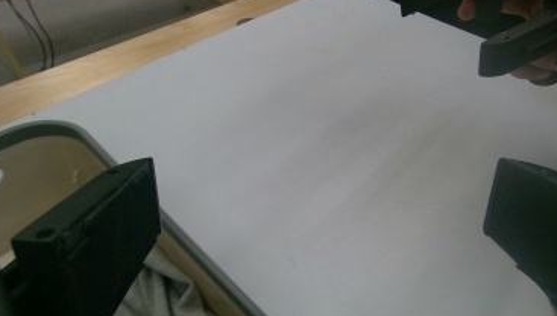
What distance is the cloth at [147, 307] from the camera at in centimeters? Roughly is fine. 21 cm
Which is farther away in this picture, the spot at [513, 50] or the spot at [26, 0]? The spot at [26, 0]
What's the range from the camera to the spot at [220, 313] in centimeters? Roughly is fine. 20 cm
From this vantage point, how far off is the spot at [270, 132] in centimeters? Roughly is fine. 38 cm
